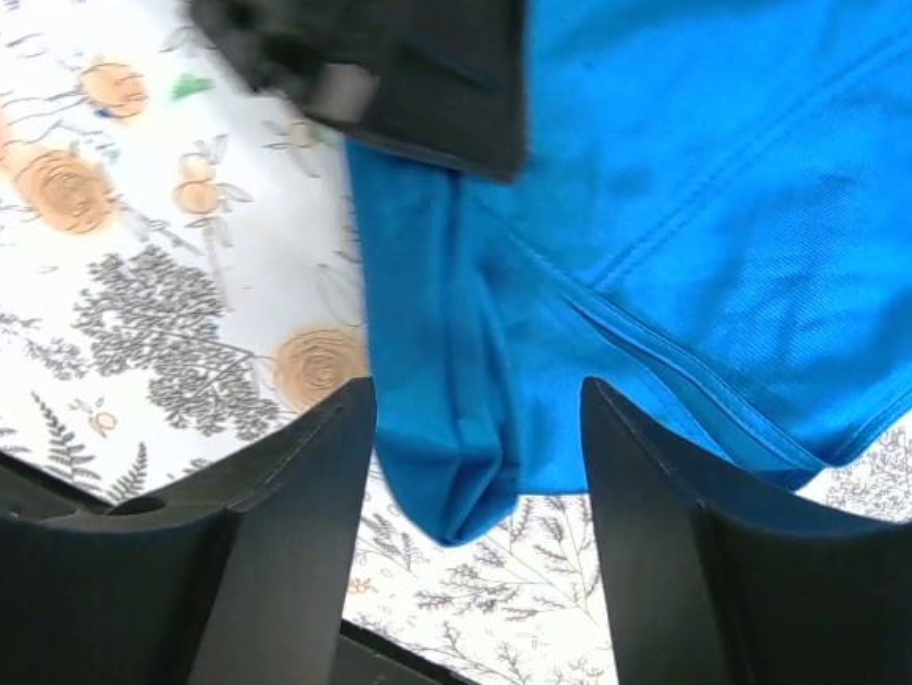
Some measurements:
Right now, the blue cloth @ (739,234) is 121mm from the gripper tips.
